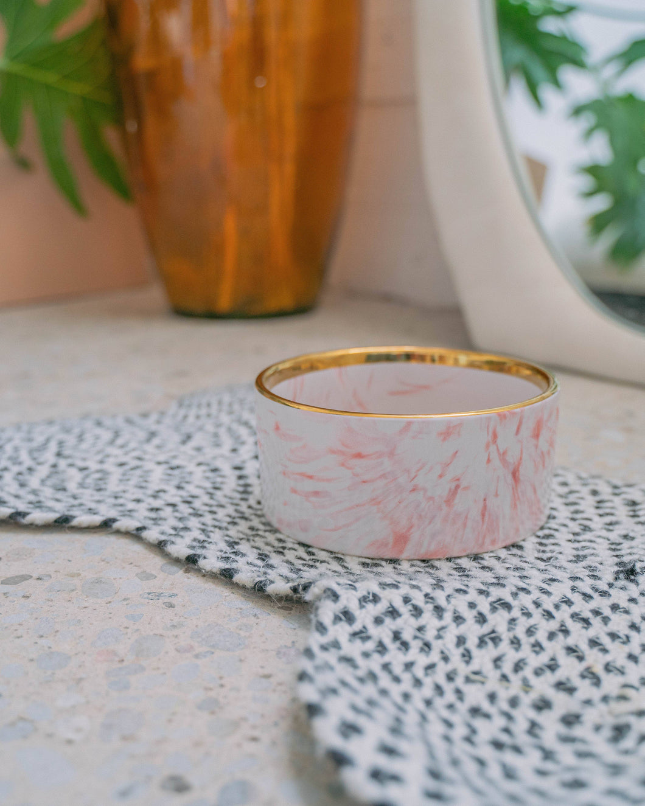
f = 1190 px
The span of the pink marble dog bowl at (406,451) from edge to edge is 14 cm.
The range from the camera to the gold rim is 68 cm.
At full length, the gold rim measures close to 17 cm.
